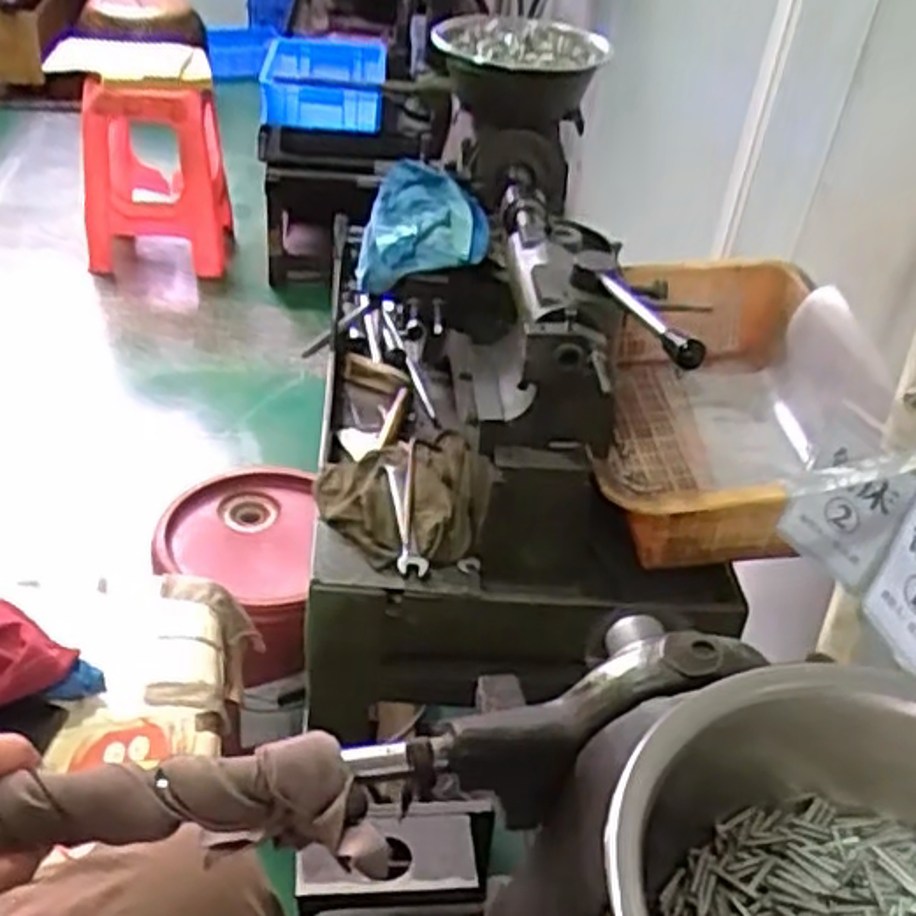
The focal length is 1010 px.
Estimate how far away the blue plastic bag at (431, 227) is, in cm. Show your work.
Edge pixels: (395, 163), (394, 287)
Real size ≈ 11.3 cm
Apparent size = sqrt((395 - 394)^2 + (287 - 163)^2) = 124 px
Distance = focal length * real size / apparent size = 1010 * 11.3 / 124 = 92.0 cm
